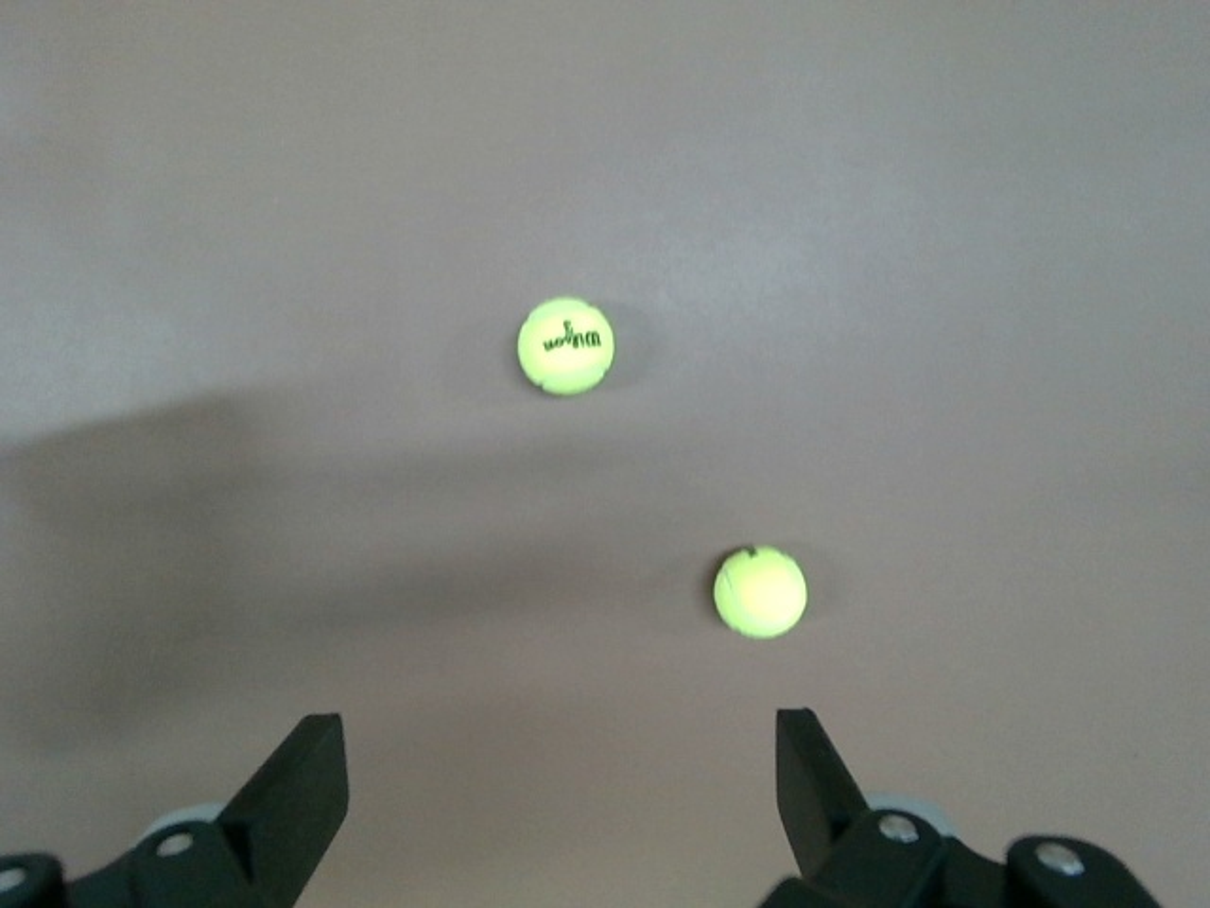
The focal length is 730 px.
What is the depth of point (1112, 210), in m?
0.54
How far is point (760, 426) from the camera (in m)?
0.57
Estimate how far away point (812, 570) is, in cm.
58.7
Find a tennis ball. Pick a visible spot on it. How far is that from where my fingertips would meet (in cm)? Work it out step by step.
Where the fingertips would meet: at (561, 723), depth ≈ 16.4 cm
Tennis ball: at (564, 341), depth ≈ 49.9 cm
Ahead = object depth - fingertip depth = 49.9 - 16.4 = 33.5 cm
Right of the fingertips ≈ -2.0 cm
Down from the fingertips ≈ -13.8 cm
Straight-line distance = sqrt(ahead^2 + right^2 + down^2) = sqrt(33.5^2 + (-2.0)^2 + (-13.8)^2) = 36.3 cm
